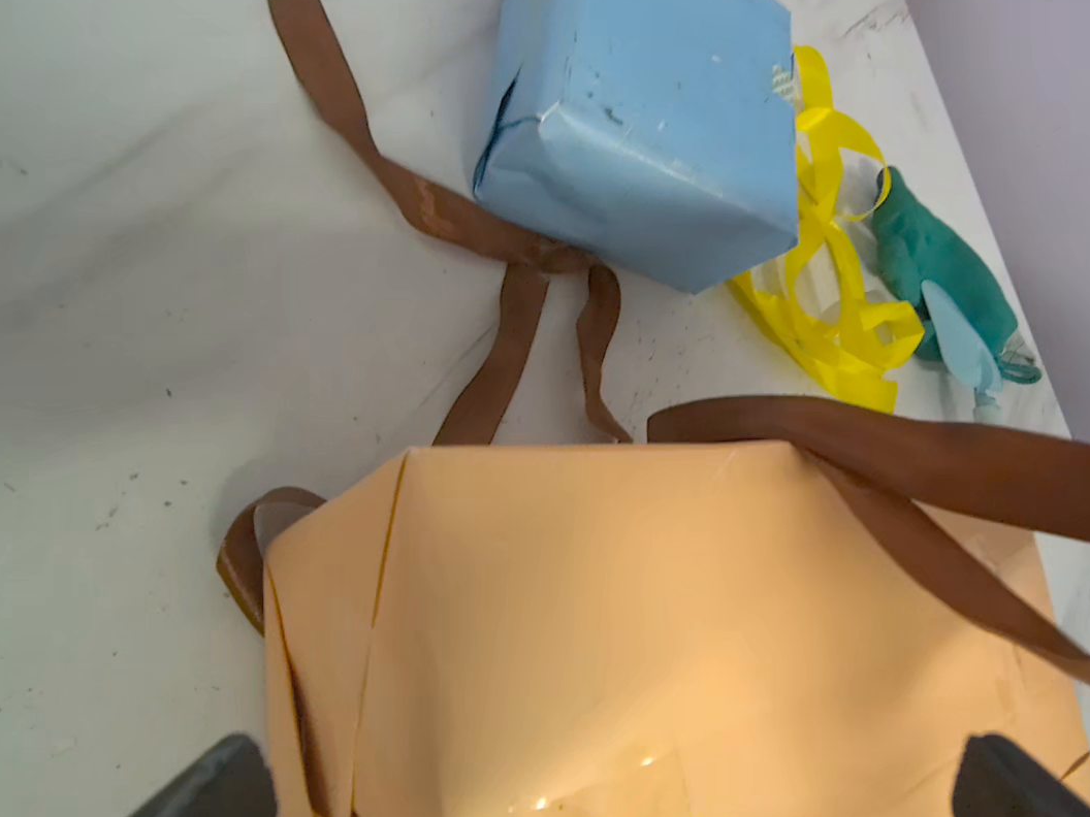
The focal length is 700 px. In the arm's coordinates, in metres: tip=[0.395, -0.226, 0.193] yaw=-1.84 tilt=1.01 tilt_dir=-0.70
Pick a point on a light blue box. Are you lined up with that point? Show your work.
Light blue box: at (636, 156)
Where the gripper would land if lowered vertically: (329, 733)
Error right in the picture ≈ 0.065 m
Error up in the picture ≈ 0.193 m
Picture right, in the arm's axes = (cos(yaw), sin(yaw)) = (cos(-1.84), sin(-1.84)) = (-0.266, -0.964)
Picture up, in the arm's axes = (-sin(yaw), cos(yaw)) = (0.964, -0.266)
Move = error right · picture right + error up · picture up = 0.065 · (-0.266, -0.964) + 0.193 · (0.964, -0.266) = (0.169, -0.114) m
Target = tip + move = (0.395, -0.226) + (0.169, -0.114) = (0.564, -0.340) m
Distance to move = √(0.169² + (-0.114)²) = 0.204 m
Lined up (within 0.02 m)? 0.204 ≥ 0.02, so no
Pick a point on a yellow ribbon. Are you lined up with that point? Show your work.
Yellow ribbon: at (842, 350)
Where the gripper would land if lowered vertically: (329, 733)
Error right in the picture ≈ 0.263 m
Error up in the picture ≈ 0.194 m
Picture right, in the arm's axes = (cos(yaw), sin(yaw)) = (cos(-1.84), sin(-1.84)) = (-0.266, -0.964)
Picture up, in the arm's axes = (-sin(yaw), cos(yaw)) = (0.964, -0.266)
Move = error right · picture right + error up · picture up = 0.263 · (-0.266, -0.964) + 0.194 · (0.964, -0.266) = (0.117, -0.305) m
Target = tip + move = (0.395, -0.226) + (0.117, -0.305) = (0.512, -0.531) m
Distance to move = √(0.117² + (-0.305)²) = 0.327 m
Lined up (within 0.02 m)? 0.327 ≥ 0.02, so no
